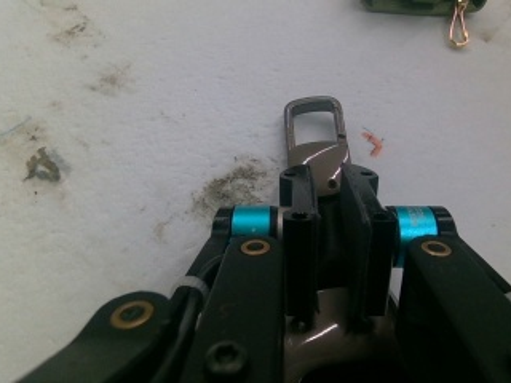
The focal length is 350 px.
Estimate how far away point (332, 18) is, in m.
0.168
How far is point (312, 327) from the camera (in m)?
0.080
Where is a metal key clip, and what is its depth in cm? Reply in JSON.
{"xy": [324, 155], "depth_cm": 10.6}
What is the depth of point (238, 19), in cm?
16.3
